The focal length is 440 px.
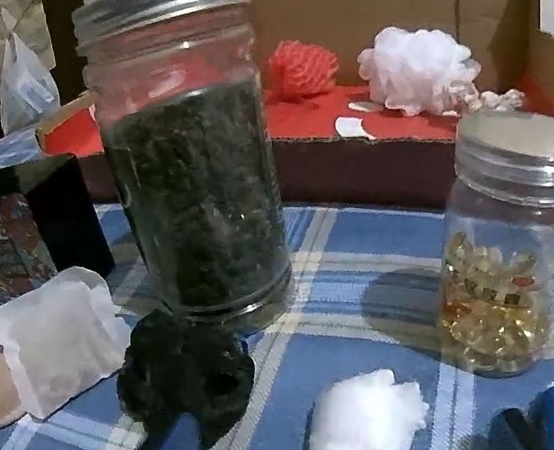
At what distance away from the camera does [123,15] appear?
0.349 ft

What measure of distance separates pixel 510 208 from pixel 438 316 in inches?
2.25

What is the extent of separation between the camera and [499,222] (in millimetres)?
104

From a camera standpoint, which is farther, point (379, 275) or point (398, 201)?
point (398, 201)

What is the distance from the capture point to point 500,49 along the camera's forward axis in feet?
1.210

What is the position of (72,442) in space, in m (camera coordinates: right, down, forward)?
(-0.075, 0.072, 0.130)

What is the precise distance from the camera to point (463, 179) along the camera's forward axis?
111mm

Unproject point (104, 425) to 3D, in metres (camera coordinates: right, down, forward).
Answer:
(-0.062, 0.066, 0.135)

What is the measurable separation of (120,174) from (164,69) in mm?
38

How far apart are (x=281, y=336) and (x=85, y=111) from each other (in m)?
0.261

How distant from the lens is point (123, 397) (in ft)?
0.427

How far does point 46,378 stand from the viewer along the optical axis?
14.5cm

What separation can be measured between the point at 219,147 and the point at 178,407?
77 mm

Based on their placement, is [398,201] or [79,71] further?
[79,71]

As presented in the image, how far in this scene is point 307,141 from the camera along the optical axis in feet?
0.683

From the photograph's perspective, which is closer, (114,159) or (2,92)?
(114,159)

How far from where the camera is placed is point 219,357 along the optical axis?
0.129m

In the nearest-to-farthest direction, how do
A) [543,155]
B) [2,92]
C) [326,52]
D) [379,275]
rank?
1. [543,155]
2. [379,275]
3. [326,52]
4. [2,92]

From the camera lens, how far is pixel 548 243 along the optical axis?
101 millimetres

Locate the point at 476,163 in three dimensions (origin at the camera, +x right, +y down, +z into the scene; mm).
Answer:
(50, -17, 104)

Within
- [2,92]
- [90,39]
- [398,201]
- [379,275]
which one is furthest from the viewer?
[2,92]

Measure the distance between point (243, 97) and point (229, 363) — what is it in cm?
8.1

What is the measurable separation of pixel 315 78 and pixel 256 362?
1.021 ft
